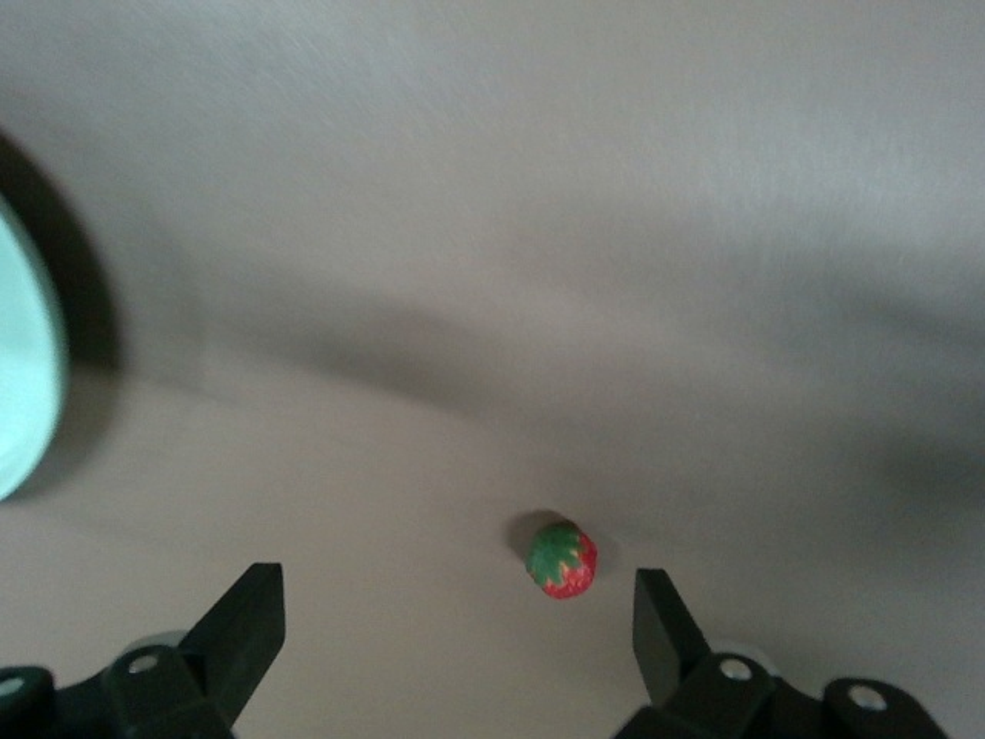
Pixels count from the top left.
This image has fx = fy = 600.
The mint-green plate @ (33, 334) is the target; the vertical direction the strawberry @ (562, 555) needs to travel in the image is up.
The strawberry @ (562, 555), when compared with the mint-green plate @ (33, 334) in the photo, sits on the right.
